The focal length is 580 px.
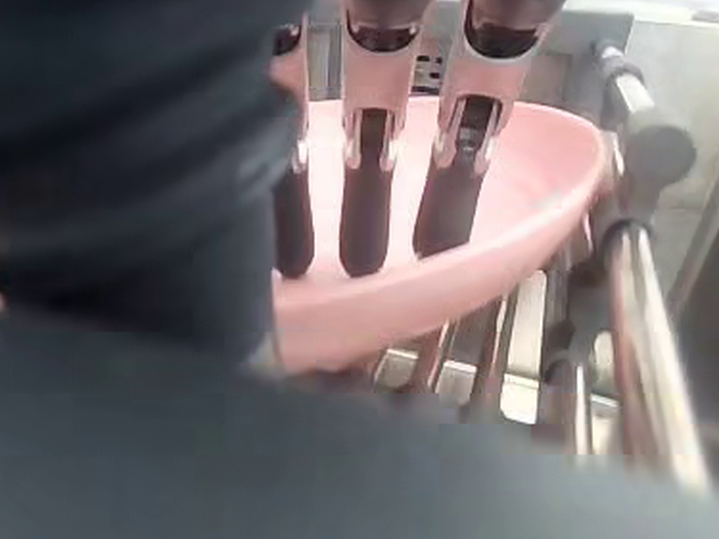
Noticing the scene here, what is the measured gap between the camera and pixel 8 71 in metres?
0.046

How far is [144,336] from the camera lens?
0.062 m

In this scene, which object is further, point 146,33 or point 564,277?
point 564,277

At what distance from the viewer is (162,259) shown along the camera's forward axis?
0.194 ft

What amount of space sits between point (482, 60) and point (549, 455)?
78 millimetres

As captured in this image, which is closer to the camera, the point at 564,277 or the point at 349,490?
the point at 349,490

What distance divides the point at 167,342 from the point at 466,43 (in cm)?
7.6

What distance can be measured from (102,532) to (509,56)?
9.7 centimetres

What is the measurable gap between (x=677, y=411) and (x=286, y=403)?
0.056 meters

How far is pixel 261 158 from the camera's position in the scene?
0.062 metres

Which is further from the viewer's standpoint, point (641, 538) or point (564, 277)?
point (564, 277)

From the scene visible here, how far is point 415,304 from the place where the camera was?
104 mm

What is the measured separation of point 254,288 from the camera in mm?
69

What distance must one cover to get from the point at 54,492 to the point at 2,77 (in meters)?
0.035

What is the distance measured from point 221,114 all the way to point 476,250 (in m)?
0.064

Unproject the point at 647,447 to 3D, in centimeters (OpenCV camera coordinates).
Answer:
(3.7, 2.3, 7.6)

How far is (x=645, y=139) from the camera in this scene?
0.129m

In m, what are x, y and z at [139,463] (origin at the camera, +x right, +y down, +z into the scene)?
(-0.019, 0.016, 0.046)

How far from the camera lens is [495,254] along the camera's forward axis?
0.110 metres

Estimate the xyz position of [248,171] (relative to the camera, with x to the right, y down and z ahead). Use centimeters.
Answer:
(-1.2, -1.0, 6.1)

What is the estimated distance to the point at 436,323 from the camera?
10.8cm
